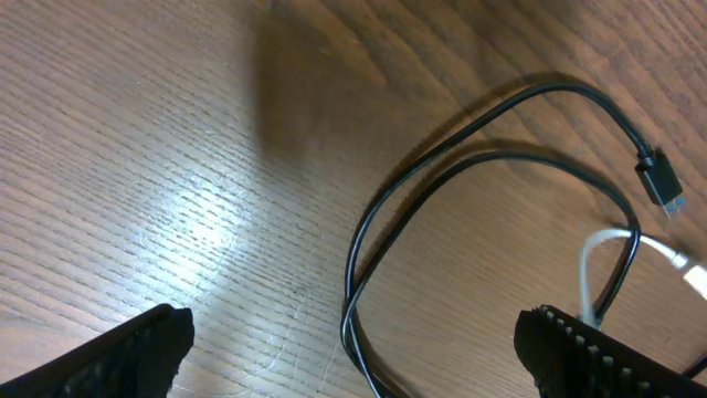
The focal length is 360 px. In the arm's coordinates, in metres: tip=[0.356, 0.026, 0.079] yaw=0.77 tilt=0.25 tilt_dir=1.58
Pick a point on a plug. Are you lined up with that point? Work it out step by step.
Plug: pixel (654, 169)
Going straight down, the gripper lands at: (323, 218)
Offset right in the image ≈ 0.181 m
Offset up in the image ≈ 0.023 m
Image right, in the arm's axes = (cos(yaw), sin(yaw)) = (cos(0.77), sin(0.77)) = (0.718, 0.696)
Image up, in the arm's axes = (-sin(yaw), cos(yaw)) = (-0.696, 0.718)
Move = offset right × image right + offset up × image up = 0.181 × (0.718, 0.696) + 0.023 × (-0.696, 0.718) = (0.114, 0.142) m
Goal = tip + move = (0.356, 0.026) + (0.114, 0.142) = (0.470, 0.168) m
Distance to move = √(0.114² + 0.142²) = 0.182 m
Lined up (within 0.02 m)? 0.182 ≥ 0.02, so no
